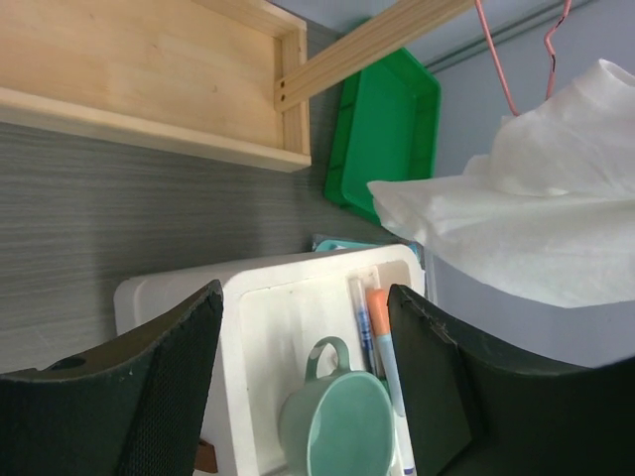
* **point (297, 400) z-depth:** 27.1cm
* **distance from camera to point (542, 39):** 76.4cm
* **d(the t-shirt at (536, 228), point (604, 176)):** 6.9cm
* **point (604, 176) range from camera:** 31.9cm
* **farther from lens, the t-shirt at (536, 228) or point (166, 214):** point (166, 214)
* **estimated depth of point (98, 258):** 43.9cm
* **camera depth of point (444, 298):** 96.1cm
